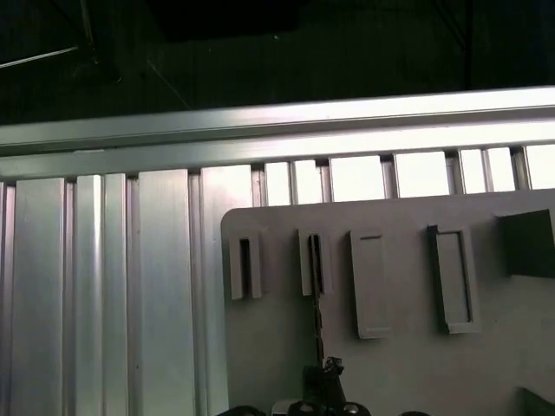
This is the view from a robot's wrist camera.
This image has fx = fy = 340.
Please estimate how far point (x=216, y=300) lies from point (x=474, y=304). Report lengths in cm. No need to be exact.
14 cm

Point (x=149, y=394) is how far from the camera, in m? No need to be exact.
0.20 m

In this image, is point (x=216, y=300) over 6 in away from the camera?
Yep

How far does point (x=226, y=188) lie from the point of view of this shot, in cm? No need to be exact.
21 cm

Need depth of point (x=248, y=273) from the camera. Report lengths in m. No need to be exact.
0.18 m

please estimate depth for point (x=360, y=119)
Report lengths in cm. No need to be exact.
21 cm

